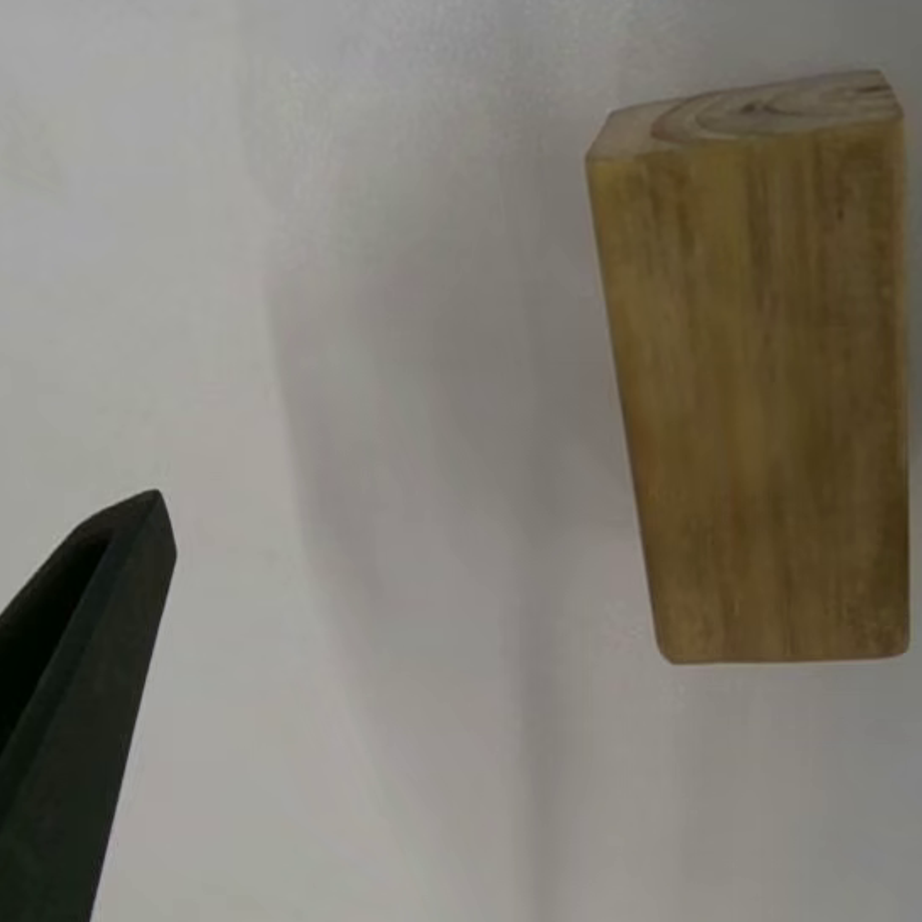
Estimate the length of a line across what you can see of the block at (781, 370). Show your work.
True size: about 2.7 cm
Edge pixels: (620, 383), (904, 361)
Size in pixels = sqrt((904 - 620)^2 + (383 - 361)^2) = 285 px
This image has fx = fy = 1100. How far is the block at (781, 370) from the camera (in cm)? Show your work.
Depth = focal length * true size / size in pixels = 1100 * 2.7 / 285 = 10.4 cm
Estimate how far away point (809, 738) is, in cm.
16.9
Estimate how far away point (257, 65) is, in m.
0.13
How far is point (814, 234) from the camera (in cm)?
9.7
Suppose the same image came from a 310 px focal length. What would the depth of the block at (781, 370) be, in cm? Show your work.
Depth = focal length * true size / size in pixels = 310 * 2.7 / 285 = 2.9 cm
